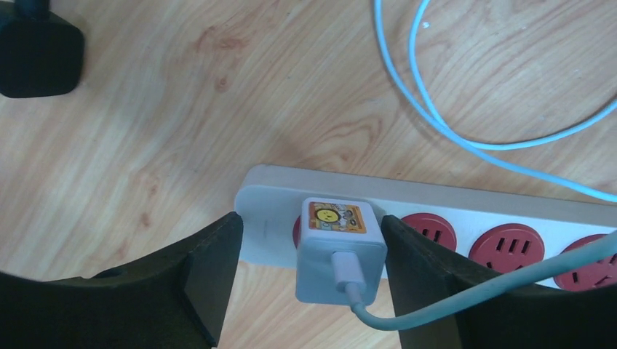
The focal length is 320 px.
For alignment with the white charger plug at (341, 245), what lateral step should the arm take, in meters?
0.011 to the right
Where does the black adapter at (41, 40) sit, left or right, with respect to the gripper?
left
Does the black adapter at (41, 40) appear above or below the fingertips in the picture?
above
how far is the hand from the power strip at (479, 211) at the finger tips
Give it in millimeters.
82
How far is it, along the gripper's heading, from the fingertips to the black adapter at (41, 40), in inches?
1.7
